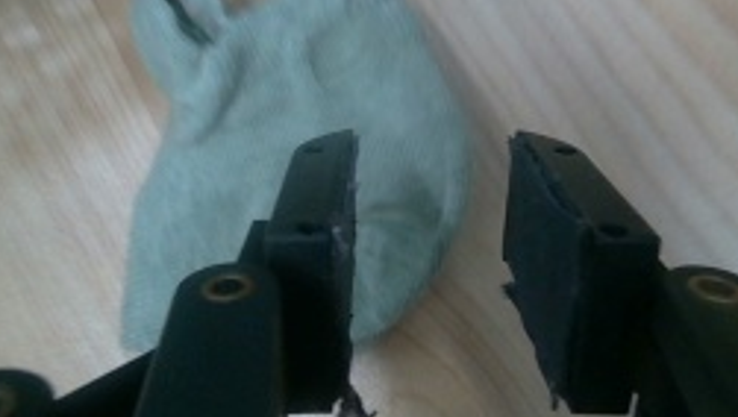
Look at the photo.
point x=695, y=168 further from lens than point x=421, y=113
yep

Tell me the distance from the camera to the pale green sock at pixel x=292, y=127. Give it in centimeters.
13.1 centimetres

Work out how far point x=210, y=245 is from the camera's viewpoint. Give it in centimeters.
13.2 centimetres

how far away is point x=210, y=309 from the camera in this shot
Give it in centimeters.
6.8 centimetres

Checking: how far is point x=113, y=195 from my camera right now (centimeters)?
15.0 centimetres

